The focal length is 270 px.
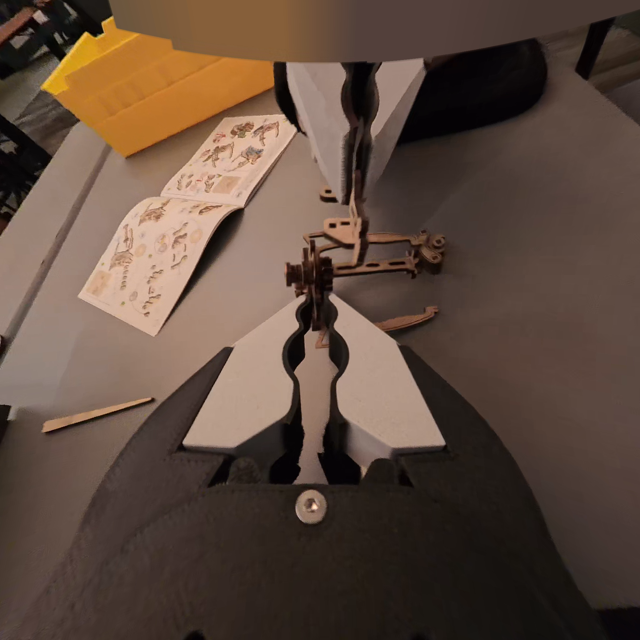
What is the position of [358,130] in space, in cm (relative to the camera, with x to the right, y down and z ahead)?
(1.9, -9.0, 12.8)

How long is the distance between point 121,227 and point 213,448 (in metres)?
0.34

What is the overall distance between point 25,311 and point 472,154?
48.8 cm

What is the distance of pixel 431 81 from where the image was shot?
0.789 ft

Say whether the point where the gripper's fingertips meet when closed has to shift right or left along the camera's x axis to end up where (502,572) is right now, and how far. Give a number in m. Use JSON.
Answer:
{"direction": "right", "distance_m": 0.029}

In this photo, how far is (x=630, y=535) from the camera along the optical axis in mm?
105

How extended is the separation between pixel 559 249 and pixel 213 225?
0.870ft

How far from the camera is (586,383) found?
5.11 inches

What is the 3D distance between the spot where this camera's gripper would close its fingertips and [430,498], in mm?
114

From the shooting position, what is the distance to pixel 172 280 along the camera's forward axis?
0.25 metres

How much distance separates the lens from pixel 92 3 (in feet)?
2.56

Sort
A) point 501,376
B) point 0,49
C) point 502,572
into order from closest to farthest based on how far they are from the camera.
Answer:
point 502,572, point 501,376, point 0,49

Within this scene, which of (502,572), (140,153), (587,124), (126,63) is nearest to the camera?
(502,572)

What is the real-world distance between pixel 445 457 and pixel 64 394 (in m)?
0.30

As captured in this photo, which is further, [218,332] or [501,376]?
[218,332]

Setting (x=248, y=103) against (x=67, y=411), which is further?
(x=248, y=103)

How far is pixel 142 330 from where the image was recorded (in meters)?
0.24

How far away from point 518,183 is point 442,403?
20.0 cm

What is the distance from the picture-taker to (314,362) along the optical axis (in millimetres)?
177

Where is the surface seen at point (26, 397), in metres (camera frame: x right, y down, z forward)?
(-0.266, 0.070, 0.243)

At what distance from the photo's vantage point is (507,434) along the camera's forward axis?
5.12 inches

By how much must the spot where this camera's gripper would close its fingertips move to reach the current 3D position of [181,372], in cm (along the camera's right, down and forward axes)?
(-10.4, 5.5, 5.1)

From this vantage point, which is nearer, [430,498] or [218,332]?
[430,498]

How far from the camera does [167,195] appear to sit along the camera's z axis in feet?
1.07

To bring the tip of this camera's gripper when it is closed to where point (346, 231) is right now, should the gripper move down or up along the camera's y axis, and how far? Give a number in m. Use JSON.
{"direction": "up", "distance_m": 0.022}

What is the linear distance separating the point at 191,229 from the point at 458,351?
254 mm

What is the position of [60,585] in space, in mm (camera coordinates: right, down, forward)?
(-43, 44, 44)
